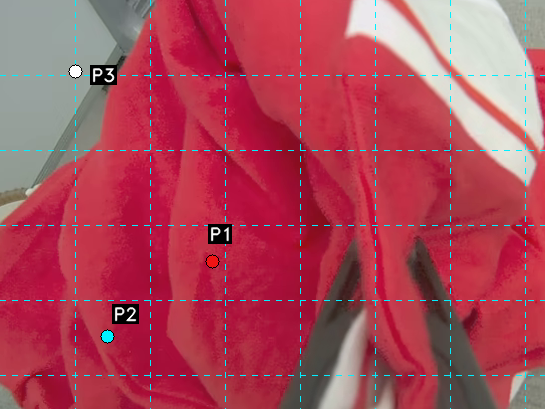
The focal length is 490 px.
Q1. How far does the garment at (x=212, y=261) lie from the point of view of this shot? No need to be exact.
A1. 12 centimetres.

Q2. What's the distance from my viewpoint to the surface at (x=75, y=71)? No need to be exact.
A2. 73 centimetres.

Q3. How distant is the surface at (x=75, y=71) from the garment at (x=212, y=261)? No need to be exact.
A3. 68 centimetres.

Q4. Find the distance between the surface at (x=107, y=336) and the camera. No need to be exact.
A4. 14 centimetres.

